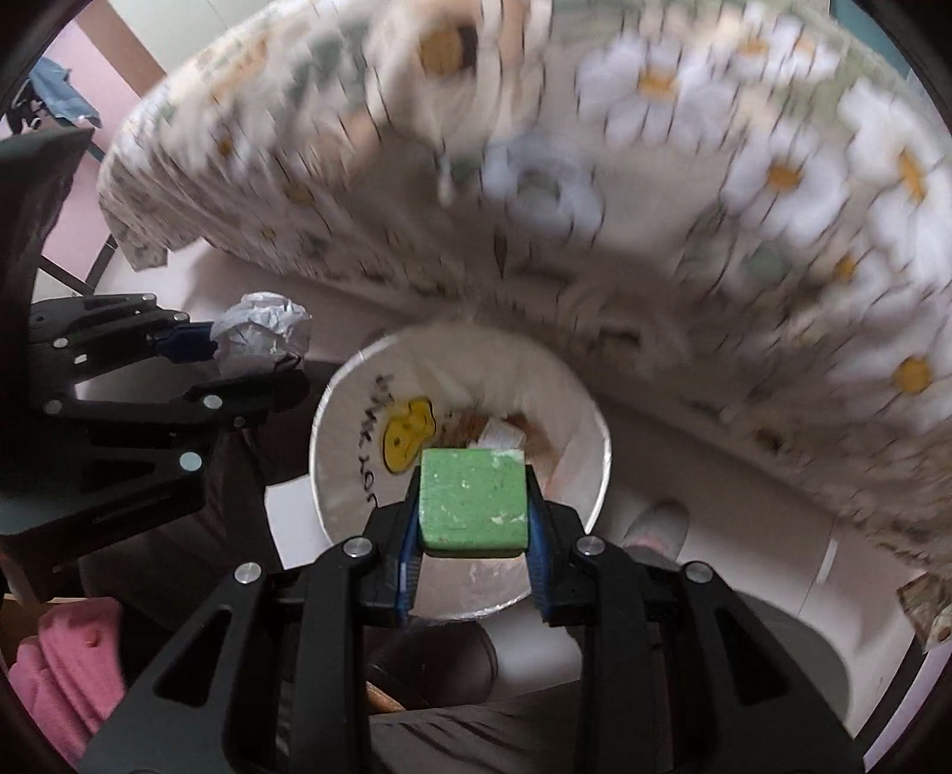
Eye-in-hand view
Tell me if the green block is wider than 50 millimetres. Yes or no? No
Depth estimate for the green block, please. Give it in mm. 94 millimetres
